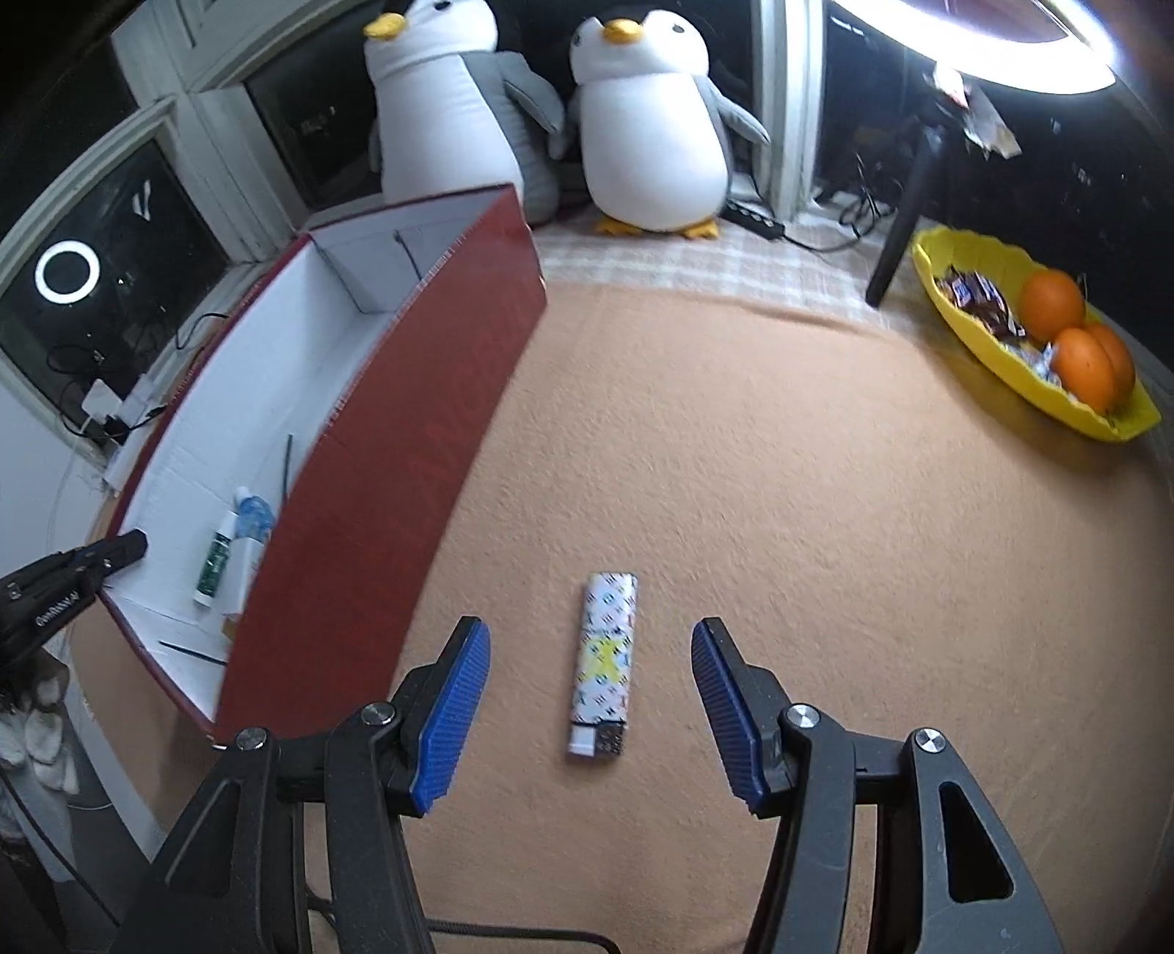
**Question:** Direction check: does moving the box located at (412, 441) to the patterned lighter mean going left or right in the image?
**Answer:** right

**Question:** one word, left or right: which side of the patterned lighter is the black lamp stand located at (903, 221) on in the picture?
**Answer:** right

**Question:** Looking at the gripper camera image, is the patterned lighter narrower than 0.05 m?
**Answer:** yes

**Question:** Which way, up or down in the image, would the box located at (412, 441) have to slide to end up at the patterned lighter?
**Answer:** down

